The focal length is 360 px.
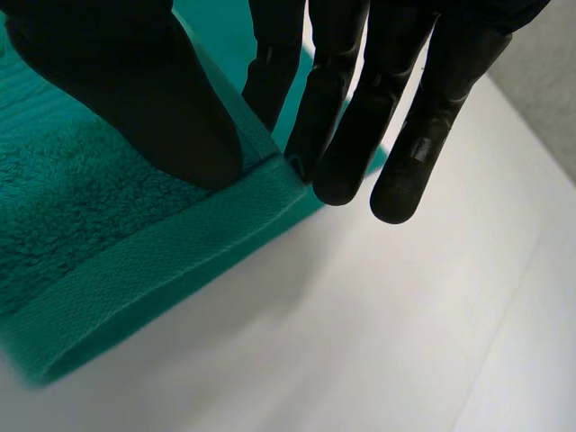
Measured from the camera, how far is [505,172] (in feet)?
1.403

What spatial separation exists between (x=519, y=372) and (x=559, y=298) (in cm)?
12.5

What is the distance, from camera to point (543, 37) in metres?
0.531

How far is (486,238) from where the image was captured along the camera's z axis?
33.7cm

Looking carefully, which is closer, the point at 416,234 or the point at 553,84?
the point at 416,234

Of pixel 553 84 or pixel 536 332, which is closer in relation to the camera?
pixel 536 332

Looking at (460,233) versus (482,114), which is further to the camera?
(482,114)

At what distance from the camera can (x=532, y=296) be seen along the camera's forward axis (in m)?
0.339

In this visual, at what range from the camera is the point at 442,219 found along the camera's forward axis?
1.032ft

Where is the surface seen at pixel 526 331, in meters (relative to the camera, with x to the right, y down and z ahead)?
(0.216, 0.106, 0.314)

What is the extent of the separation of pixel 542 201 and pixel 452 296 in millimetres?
273

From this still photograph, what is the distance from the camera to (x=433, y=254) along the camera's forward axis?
291 millimetres

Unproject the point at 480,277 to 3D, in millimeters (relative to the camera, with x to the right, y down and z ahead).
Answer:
(171, 56, 308)

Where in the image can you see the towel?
[91, 225]

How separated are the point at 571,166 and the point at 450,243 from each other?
0.426m

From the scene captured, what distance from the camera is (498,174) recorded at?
413 mm

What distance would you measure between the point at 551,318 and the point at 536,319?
2.7 cm

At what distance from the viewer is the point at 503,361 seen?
28.5cm
